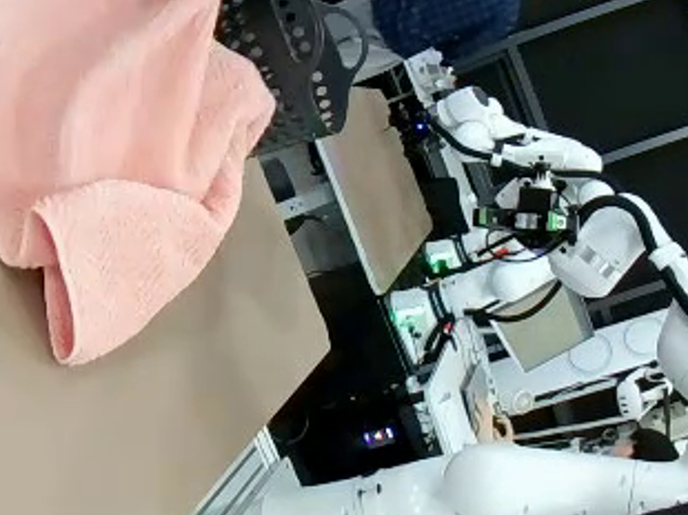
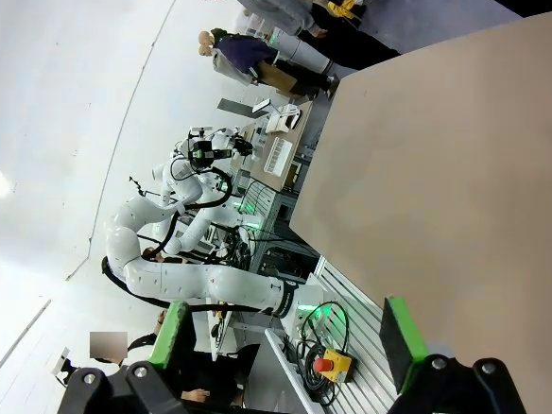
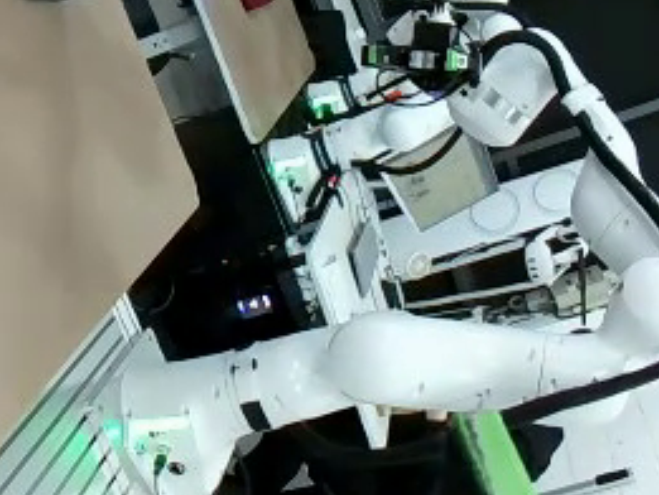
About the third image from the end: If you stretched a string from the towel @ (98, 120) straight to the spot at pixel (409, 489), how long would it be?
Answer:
68.3 cm
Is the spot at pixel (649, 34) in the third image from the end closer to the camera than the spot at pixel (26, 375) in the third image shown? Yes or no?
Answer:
no
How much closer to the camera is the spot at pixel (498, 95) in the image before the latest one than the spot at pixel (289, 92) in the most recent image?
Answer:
208.4 cm
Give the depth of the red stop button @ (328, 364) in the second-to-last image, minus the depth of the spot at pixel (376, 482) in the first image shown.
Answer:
-26.6 cm
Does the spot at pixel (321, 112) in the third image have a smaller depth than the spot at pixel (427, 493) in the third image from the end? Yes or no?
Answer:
no
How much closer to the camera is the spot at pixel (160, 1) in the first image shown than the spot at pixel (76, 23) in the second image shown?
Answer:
222.8 cm
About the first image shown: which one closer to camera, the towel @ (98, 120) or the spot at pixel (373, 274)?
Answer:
the towel @ (98, 120)
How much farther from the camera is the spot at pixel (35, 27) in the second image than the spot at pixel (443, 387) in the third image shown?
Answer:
169.1 cm
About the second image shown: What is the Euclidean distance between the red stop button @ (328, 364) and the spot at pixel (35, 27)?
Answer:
417.8 cm
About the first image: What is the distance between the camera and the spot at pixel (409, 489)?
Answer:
107.9 cm
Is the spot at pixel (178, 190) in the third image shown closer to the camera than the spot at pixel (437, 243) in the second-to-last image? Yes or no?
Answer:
no
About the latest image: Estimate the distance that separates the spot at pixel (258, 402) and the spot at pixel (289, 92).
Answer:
157.2 cm
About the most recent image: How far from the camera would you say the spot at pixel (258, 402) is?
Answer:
112.0 cm
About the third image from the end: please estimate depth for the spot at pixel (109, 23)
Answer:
63.5 cm
